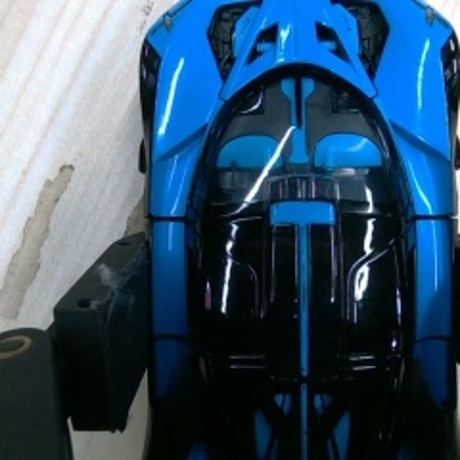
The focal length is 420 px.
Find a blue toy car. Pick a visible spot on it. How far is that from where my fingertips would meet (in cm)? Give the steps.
Where the fingertips would meet: pixel (296, 257), depth ≈ 11.4 cm
Blue toy car: pixel (301, 91), depth ≈ 7.4 cm
Forward = object depth - fingertip depth = 7.4 - 11.4 = -4.0 cm
Right of the fingertips ≈ -0.2 cm
Down from the fingertips ≈ -3.2 cm
Straight-line distance = √(forward² + right² + down²) = √((-4.0)² + (-0.2)² + (-3.2)²) = 5.1 cm
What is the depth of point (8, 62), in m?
0.116
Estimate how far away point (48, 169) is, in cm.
11.4
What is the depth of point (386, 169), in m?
0.073
